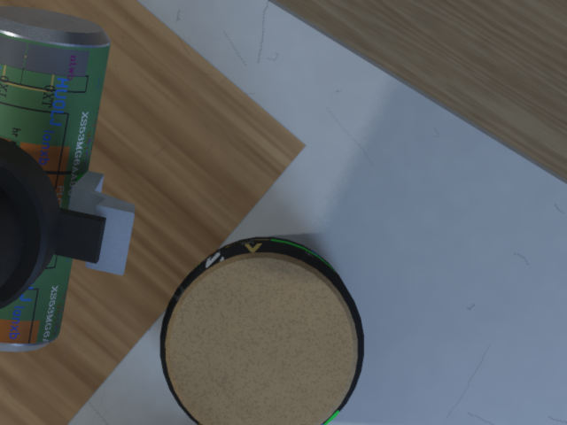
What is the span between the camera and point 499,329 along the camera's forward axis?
3.143 feet

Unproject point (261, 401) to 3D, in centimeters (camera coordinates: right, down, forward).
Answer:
(-0.9, 7.8, 82.6)

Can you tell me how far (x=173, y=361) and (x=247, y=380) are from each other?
0.032 meters

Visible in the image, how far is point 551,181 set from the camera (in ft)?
3.139

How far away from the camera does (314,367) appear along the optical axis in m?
0.826

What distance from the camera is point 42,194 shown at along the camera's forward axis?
28.54 inches

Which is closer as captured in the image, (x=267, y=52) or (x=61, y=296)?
(x=61, y=296)

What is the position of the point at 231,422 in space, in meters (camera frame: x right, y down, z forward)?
(-0.022, 0.087, 0.826)

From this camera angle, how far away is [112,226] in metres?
0.750

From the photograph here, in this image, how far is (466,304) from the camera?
37.71 inches

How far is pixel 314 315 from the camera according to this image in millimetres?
826

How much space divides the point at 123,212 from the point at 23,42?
8.2cm

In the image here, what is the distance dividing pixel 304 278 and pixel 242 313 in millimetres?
30

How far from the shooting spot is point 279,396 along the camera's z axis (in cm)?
82.6

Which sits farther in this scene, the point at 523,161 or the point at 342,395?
the point at 523,161

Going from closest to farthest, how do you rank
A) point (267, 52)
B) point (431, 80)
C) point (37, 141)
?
point (37, 141), point (267, 52), point (431, 80)

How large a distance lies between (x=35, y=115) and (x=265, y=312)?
0.127 meters
